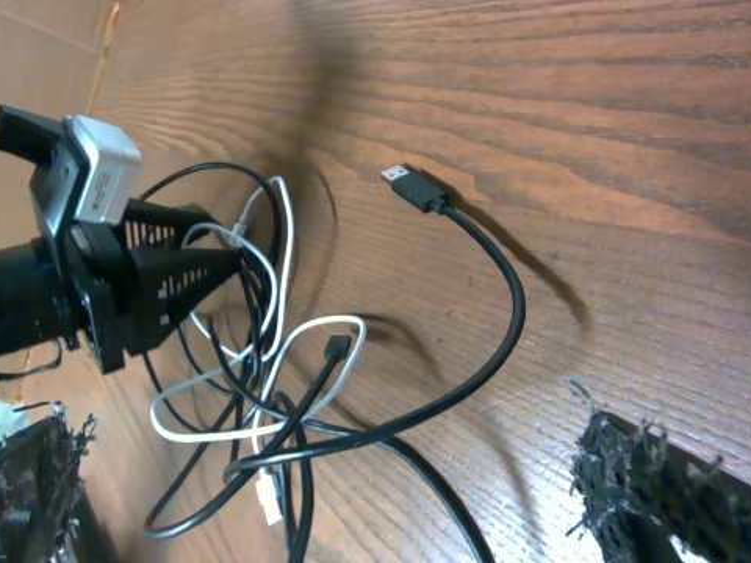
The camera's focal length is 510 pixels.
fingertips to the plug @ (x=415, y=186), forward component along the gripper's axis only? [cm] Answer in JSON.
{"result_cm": 17.8}

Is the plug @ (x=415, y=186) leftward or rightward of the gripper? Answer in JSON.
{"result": "right"}

